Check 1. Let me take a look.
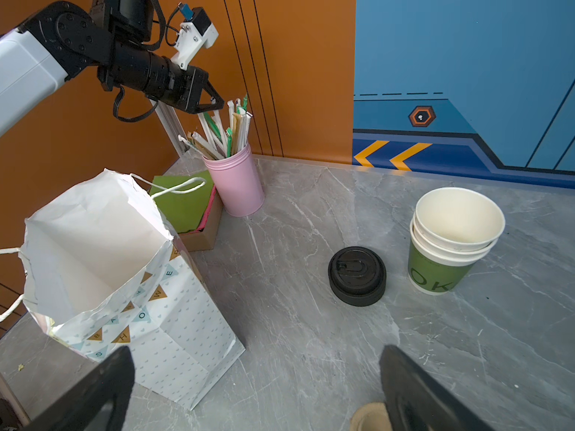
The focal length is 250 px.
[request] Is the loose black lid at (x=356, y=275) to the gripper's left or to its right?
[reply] right
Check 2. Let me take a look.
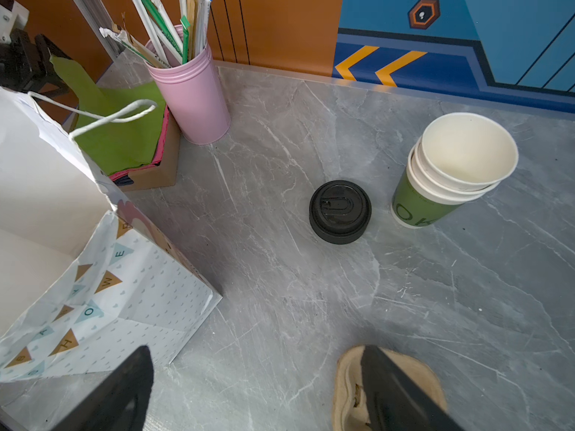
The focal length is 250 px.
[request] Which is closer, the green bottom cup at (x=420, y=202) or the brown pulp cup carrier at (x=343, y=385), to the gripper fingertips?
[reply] the brown pulp cup carrier
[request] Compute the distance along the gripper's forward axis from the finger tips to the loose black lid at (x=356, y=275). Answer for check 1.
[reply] ~24.8 cm
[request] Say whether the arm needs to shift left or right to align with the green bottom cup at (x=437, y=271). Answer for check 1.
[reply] right
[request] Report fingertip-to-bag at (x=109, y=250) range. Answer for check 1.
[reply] ~39.1 cm
